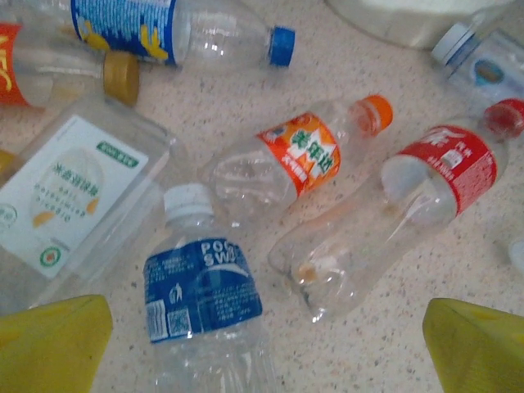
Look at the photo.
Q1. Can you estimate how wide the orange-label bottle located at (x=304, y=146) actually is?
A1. 40 millimetres.

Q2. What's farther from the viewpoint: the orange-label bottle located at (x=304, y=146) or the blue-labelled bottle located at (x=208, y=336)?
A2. The orange-label bottle.

